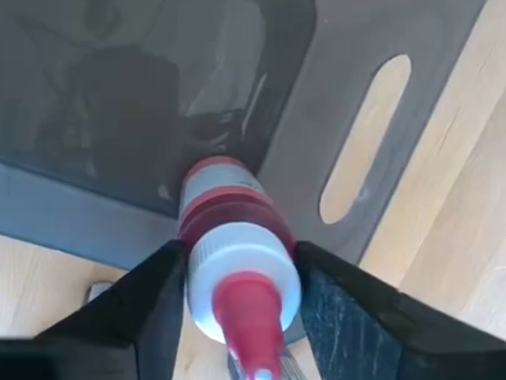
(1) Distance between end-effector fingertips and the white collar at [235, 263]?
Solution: Looks like 1.7 centimeters.
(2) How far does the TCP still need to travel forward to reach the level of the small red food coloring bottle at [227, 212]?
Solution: About 0.6 centimeters, forward only.
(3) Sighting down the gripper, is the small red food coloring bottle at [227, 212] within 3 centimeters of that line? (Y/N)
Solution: Y
